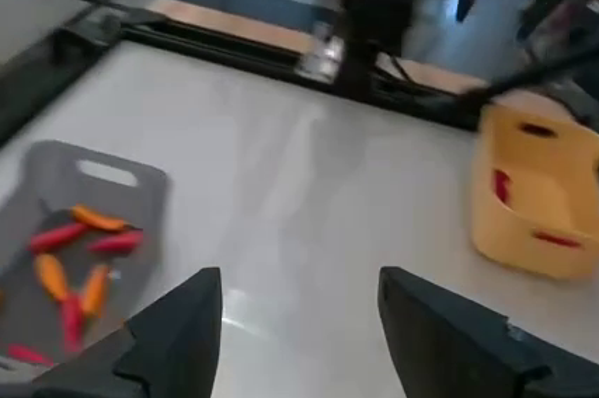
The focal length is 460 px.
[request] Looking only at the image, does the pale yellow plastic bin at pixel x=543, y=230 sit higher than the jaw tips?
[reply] yes
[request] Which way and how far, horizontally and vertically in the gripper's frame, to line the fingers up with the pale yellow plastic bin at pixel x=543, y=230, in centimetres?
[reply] 25.8 cm right; 10.3 cm down
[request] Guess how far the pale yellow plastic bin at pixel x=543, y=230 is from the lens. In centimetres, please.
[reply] approx. 42.6 cm
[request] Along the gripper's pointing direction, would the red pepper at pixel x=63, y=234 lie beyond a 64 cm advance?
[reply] no
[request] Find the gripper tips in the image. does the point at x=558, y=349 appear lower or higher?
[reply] lower
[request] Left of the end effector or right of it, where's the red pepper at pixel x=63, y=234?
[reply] left
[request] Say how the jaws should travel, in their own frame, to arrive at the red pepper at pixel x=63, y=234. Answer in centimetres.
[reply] 19.7 cm left; 10.8 cm down; 30.1 cm forward
